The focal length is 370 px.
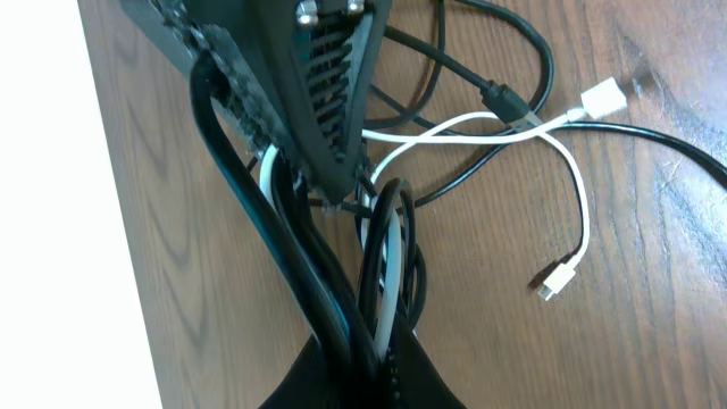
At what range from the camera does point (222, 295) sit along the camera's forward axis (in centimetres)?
37.8

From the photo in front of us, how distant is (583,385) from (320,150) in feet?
0.726

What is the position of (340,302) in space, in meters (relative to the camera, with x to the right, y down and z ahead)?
(-0.005, 0.020, 0.077)

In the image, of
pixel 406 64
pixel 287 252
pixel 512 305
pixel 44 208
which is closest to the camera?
pixel 287 252

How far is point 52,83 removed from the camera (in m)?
0.435

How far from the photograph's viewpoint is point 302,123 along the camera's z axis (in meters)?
0.103

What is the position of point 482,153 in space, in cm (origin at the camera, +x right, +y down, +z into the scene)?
(7.6, -3.3, 24.1)

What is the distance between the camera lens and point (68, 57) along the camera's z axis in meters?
0.456

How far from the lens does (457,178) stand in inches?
9.79

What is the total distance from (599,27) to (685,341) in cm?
17.8

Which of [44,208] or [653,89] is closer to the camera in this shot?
[653,89]

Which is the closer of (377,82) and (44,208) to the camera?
(377,82)

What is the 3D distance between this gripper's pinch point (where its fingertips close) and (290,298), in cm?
25.2

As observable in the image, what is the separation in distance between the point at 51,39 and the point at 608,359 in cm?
64.3

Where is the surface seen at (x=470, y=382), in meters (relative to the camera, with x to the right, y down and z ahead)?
(0.073, 0.124, 0.257)

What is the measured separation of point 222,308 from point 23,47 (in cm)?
37.8

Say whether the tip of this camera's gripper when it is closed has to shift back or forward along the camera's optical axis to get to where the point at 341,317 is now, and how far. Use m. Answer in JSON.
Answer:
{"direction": "back", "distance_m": 0.020}

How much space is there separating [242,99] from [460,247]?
18.8 centimetres

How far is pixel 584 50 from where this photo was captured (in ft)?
0.685

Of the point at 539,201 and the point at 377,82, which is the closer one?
the point at 539,201

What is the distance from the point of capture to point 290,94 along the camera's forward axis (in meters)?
0.095

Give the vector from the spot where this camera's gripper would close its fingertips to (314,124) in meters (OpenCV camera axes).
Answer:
(-0.014, -0.057, 0.012)

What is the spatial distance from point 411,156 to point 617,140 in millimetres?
124

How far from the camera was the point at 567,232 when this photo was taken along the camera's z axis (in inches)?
8.67

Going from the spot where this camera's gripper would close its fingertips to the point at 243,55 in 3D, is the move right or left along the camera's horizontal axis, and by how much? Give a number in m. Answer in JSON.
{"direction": "left", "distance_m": 0.027}

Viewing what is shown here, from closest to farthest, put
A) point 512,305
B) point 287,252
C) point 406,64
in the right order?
point 287,252 → point 512,305 → point 406,64

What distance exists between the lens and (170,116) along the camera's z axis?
0.398 m
